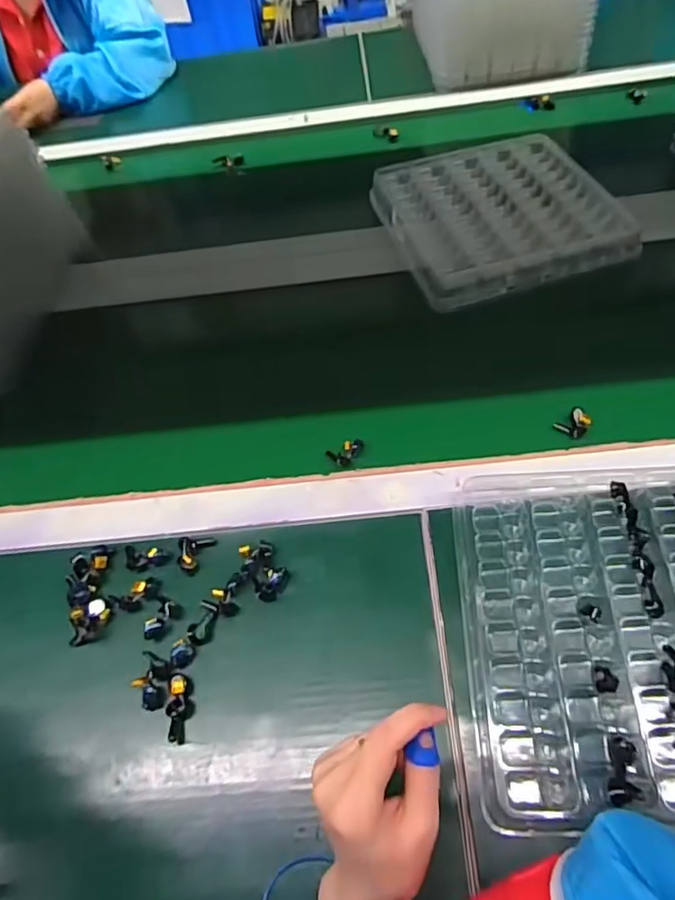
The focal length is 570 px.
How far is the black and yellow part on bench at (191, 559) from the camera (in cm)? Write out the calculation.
Edge pixels: (177, 543), (216, 543)
Physical span: about 3.5 cm
Span in pixels = 216 - 177 = 39 px
Distance = focal length * physical span / span in pixels = 570 * 3.5 / 39 = 51.2 cm
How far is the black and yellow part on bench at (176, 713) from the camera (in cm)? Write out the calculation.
Edge pixels: (177, 673), (176, 745)
Physical span: about 5.5 cm
Span in pixels = sqrt((177 - 176)^2 + (745 - 673)^2) = 72 px
Distance = focal length * physical span / span in pixels = 570 * 5.5 / 72 = 43.5 cm
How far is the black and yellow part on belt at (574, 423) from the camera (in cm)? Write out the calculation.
Edge pixels: (555, 431), (583, 409)
Physical span: about 3.4 cm
Span in pixels = sqrt((583 - 555)^2 + (431 - 409)^2) = 36 px
Distance = focal length * physical span / span in pixels = 570 * 3.4 / 36 = 53.8 cm
